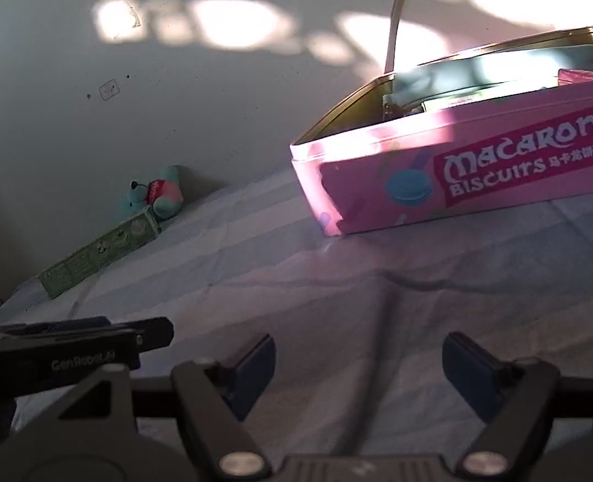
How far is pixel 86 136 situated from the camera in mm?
588

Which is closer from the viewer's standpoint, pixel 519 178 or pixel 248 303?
pixel 519 178

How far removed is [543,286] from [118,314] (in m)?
0.343

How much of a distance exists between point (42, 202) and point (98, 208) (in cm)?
12.8

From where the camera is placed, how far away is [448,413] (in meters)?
0.143

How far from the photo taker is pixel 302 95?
54.6 centimetres

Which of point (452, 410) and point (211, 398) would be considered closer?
point (211, 398)

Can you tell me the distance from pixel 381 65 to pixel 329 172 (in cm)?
32.8

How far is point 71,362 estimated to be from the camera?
151 millimetres

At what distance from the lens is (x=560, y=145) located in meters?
0.196

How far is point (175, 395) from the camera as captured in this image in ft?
0.272

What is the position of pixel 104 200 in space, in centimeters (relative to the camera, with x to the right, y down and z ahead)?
(-32.6, -6.7, 63.8)

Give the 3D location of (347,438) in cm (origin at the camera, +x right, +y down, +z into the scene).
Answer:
(1.8, 8.0, 15.3)

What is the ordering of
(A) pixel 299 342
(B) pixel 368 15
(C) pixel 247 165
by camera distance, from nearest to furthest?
1. (A) pixel 299 342
2. (B) pixel 368 15
3. (C) pixel 247 165

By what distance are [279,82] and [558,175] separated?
41.9 cm

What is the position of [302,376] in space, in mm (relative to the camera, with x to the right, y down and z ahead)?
(2, 65, 192)

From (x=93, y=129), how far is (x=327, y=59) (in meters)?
0.376

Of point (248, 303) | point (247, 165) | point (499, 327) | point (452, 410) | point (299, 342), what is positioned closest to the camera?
point (452, 410)

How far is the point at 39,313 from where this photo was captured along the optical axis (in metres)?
0.488

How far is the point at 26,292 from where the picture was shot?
63.5cm

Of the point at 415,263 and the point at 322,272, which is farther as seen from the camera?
the point at 322,272

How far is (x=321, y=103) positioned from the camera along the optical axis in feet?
1.805

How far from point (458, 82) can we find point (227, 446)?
1.198 feet
